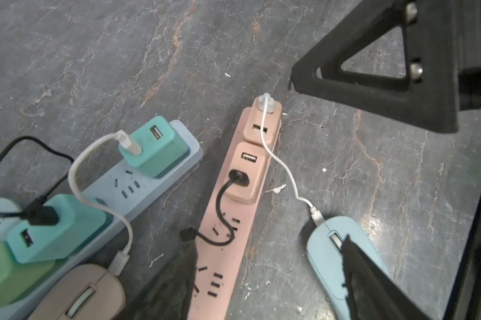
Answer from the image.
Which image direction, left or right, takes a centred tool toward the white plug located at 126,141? Left.
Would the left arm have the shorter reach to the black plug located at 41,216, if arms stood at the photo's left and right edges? Yes.
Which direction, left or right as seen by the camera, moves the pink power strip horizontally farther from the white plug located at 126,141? Right.
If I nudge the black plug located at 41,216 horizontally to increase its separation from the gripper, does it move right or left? Left.
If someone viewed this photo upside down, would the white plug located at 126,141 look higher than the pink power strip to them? No.
